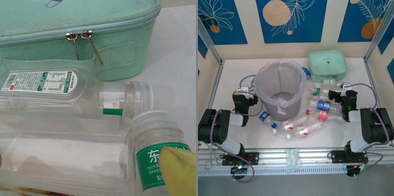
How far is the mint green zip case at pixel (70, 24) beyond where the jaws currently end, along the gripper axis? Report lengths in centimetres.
Still 11.9 centimeters.
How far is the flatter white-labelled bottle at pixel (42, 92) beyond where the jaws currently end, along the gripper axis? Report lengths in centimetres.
Still 7.0 centimeters.
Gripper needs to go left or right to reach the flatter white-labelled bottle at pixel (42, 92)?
I'm going with left.
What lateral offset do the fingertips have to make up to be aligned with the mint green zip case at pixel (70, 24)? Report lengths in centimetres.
About 1.0 centimeters left.
